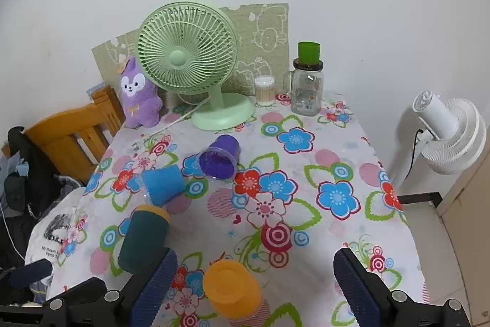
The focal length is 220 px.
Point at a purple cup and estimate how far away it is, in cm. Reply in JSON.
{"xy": [227, 147], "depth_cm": 40.0}
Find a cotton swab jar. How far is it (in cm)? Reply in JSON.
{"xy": [263, 82], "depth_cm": 53.9}
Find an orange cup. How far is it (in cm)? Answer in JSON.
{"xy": [233, 292], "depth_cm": 21.8}
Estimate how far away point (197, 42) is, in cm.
32.3
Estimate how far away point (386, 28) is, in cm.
43.3
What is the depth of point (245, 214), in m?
0.375
